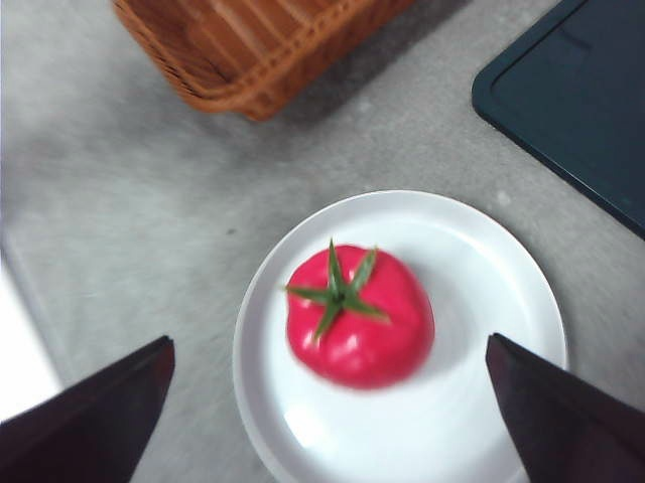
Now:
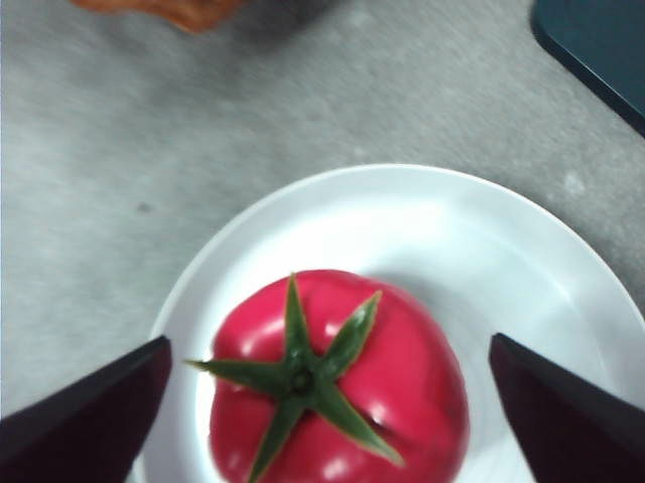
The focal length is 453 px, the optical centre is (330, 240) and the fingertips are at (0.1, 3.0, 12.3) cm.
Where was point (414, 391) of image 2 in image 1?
[397, 295]
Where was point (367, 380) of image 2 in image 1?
[374, 293]
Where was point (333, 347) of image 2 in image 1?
[353, 278]
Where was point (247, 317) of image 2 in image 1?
[307, 269]
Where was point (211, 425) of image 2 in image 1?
[288, 323]
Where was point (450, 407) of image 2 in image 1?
[417, 305]
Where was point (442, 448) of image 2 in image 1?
[415, 324]
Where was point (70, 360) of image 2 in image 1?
[185, 330]
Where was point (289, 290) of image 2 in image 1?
[330, 252]
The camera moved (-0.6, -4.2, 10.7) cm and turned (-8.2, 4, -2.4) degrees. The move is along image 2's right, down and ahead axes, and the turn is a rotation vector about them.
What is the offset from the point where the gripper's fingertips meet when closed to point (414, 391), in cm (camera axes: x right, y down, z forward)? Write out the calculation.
Match in image 1: (397, 295)
Lens distortion: small
With the camera's turn undone = (397, 295) rotated by (8.2, -4, 2.4) degrees = (364, 232)
Disparity in y = 232 - 391 = -159 px
Pixels from centre = 232 - 240 = -8 px
Depth = (focal length * move down - pixels from centre * move ahead) / disparity = (453 * (-4.2) - (-8) * 10.7) / (-159) = (-1902.6 - (-85.6)) / (-159) = -1817 / (-159) = 11.4 cm
Right of the camera = (x - centre x) * depth / focal length = (414 - 330) * 11.4 / 453 = 2.1 cm
Down from the camera = (y - centre y) * depth / focal length = (391 - 240) * 11.4 / 453 = 3.8 cm
Offset = (right, down, depth) - fingertips = (2.1, 3.8, 11.4) - (0.1, 3.0, 12.3) = (2.0, 0.8, -0.9) cm
Would closing now pinch that exact spot? maybe
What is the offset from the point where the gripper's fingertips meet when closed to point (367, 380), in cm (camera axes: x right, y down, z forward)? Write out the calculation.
Match in image 1: (374, 293)
Lens distortion: small
With the camera's turn undone = (374, 293) rotated by (8.2, -4, 2.4) degrees = (341, 229)
Disparity in y = 229 - 380 = -151 px
Pixels from centre = 229 - 240 = -11 px
Depth = (focal length * move down - pixels from centre * move ahead) / disparity = (453 * (-4.2) - (-11) * 10.7) / (-151) = (-1902.6 - (-117.7)) / (-151) = -1784.9 / (-151) = 11.8 cm
Right of the camera = (x - centre x) * depth / focal length = (367 - 330) * 11.8 / 453 = 1.0 cm
Down from the camera = (y - centre y) * depth / focal length = (380 - 240) * 11.8 / 453 = 3.6 cm
Offset = (right, down, depth) - fingertips = (1.0, 3.6, 11.8) - (0.1, 3.0, 12.3) = (0.9, 0.6, -0.5) cm
Would closing now pinch that exact spot? yes
